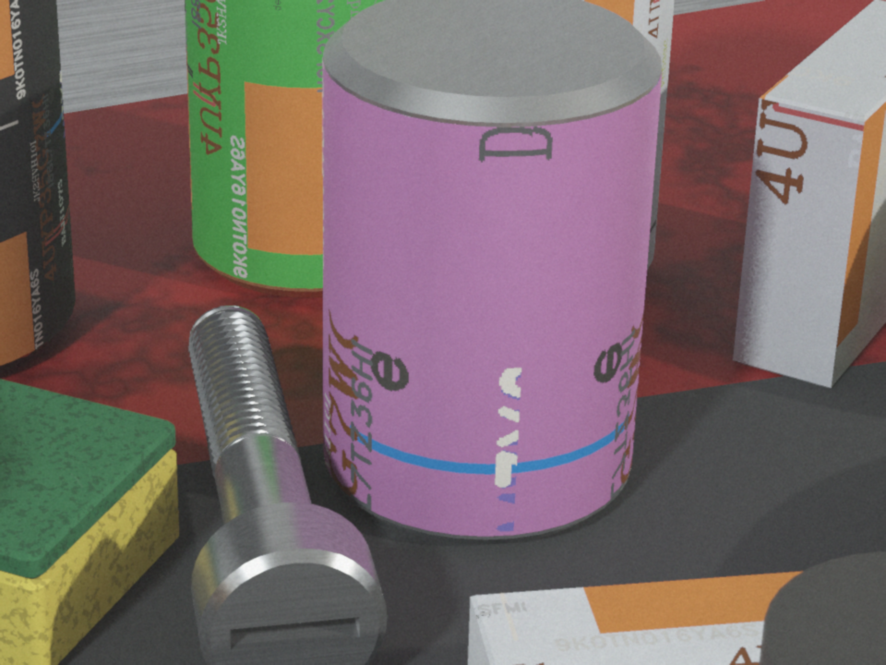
[INFO] sensor-to-point at <822, 612> distance (cm): 20
[INFO] larger camera distance the bolt located at <273, 541> or the box located at <819, 211>: box
[INFO] direct distance the bolt located at <273, 541>–the can located at <484, 261> (cm): 8
[INFO] larger camera distance the point at <435, 196> or the point at <793, 656>: point at <435, 196>
